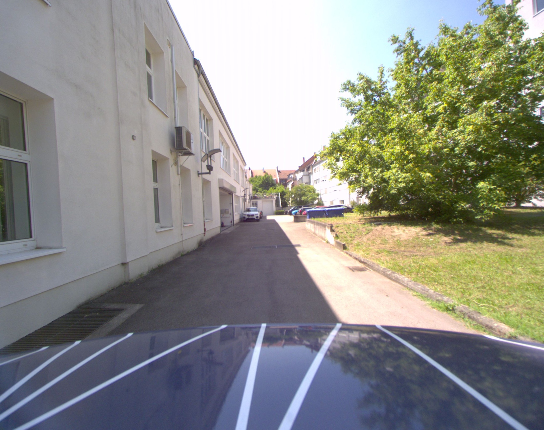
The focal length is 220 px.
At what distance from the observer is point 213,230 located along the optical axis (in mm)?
13271

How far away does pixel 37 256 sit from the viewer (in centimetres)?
320

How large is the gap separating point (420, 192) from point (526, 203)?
1069 cm

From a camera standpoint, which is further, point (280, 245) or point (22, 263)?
point (280, 245)

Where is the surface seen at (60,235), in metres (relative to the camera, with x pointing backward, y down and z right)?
(-3.30, 0.31, -3.25)

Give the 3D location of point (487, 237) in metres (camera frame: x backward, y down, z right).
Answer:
(-6.69, 0.64, 6.23)

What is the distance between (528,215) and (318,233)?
9429 mm

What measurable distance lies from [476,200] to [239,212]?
22.6 m

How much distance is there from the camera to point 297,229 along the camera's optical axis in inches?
645

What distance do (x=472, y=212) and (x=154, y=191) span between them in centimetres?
1055

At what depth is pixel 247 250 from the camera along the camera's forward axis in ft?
31.0

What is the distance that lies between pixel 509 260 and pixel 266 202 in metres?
47.1

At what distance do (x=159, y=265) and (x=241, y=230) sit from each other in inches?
447

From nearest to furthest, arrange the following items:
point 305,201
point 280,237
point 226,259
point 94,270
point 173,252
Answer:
point 94,270 → point 173,252 → point 226,259 → point 280,237 → point 305,201

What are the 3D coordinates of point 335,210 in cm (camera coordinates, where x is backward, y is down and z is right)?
(-1519, -28, 423)

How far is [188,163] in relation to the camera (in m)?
8.94

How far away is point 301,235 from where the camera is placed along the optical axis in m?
13.1

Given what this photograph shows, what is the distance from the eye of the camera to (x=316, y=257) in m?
7.88

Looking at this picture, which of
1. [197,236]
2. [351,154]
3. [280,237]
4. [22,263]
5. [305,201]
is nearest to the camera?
[22,263]

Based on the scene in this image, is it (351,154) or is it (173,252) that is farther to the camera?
(351,154)

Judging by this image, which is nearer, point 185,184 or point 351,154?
point 185,184

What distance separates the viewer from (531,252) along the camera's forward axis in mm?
5352

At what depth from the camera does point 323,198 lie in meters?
56.5
